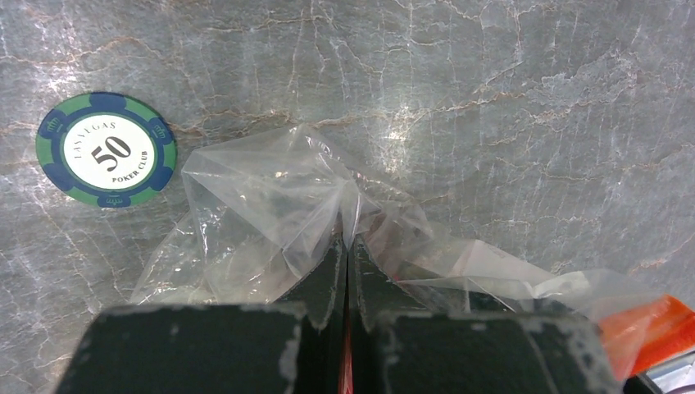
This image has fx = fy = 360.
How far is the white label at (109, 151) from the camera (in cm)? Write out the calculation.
Physical size ≈ 2.6 cm
Edges: (109, 115), (109, 189)
Apparent size = 189 − 115 = 74 px
Distance = focal length × physical size ÷ apparent size = 360 × 2.6 ÷ 74 = 12.6 cm
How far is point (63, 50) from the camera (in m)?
0.108
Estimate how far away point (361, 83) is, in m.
0.155
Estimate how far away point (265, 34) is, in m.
0.132
